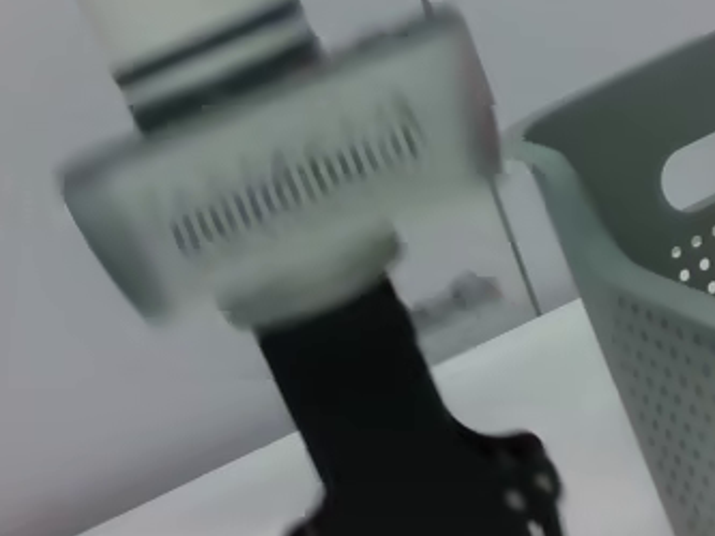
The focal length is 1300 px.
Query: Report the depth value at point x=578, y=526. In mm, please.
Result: 582 mm
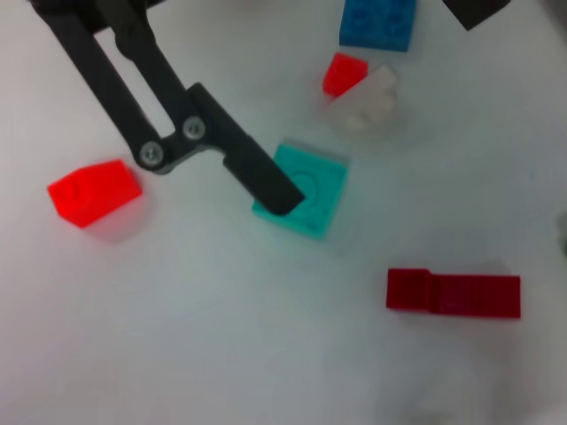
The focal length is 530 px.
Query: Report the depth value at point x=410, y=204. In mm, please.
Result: 227 mm
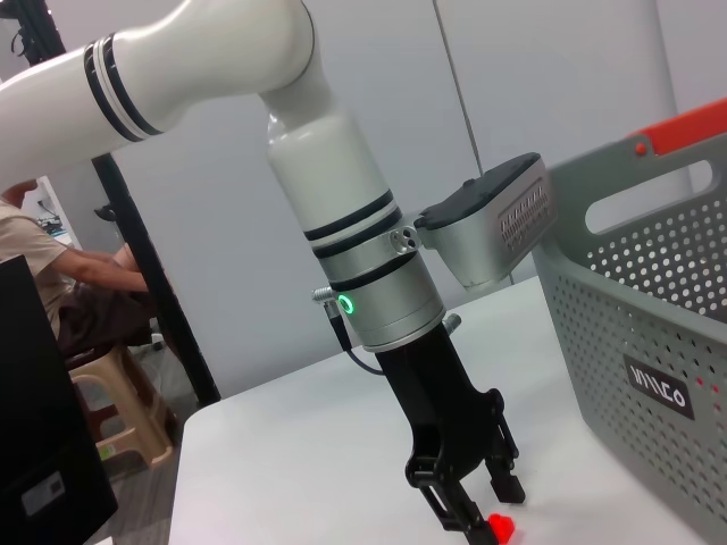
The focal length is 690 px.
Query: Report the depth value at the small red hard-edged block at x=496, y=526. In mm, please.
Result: 444 mm
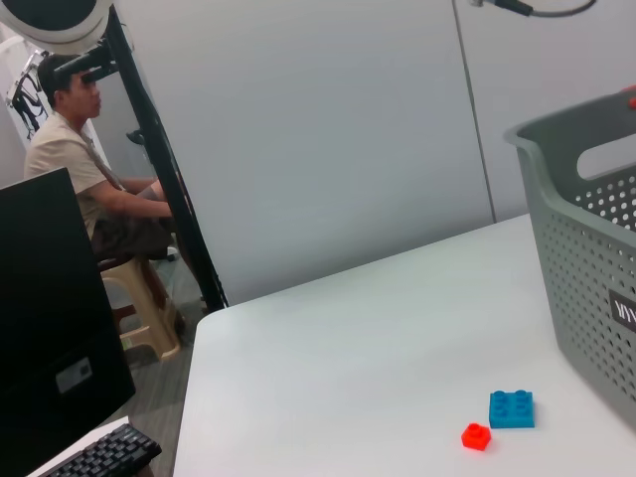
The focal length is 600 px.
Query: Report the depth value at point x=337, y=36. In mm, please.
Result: 738 mm
